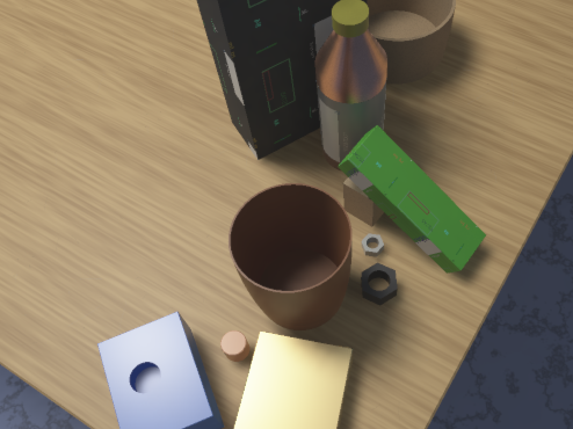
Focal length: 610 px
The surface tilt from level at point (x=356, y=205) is 90 degrees.
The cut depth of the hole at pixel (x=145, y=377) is 0.015 m.
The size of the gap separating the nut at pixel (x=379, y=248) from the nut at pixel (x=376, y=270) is 0.014 m.
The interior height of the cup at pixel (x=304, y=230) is 0.105 m.
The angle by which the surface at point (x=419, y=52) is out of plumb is 2 degrees.
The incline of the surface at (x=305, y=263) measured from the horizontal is 0 degrees.
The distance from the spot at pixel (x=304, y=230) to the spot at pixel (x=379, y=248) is 0.076 m.
